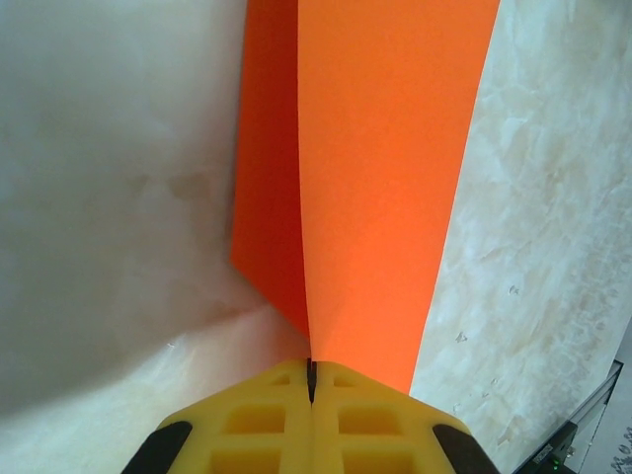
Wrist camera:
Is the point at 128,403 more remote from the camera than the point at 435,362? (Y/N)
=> N
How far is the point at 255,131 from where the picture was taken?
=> approximately 8.7 centimeters
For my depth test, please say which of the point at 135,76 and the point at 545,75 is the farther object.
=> the point at 545,75
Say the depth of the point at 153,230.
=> approximately 8.7 centimeters
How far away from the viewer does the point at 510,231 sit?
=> approximately 20.4 centimeters
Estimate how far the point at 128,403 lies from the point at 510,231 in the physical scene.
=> approximately 19.1 centimeters
